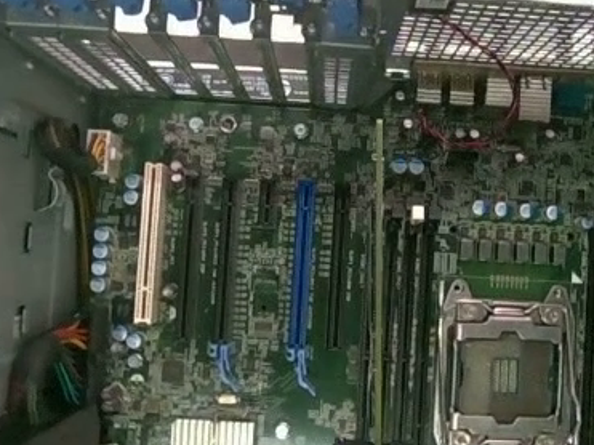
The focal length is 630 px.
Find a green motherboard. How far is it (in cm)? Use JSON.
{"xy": [271, 351], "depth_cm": 34.6}
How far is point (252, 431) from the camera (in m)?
0.34
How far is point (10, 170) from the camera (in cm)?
26.9
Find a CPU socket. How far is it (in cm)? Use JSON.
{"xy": [505, 372], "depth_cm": 34.7}
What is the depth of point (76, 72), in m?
0.31
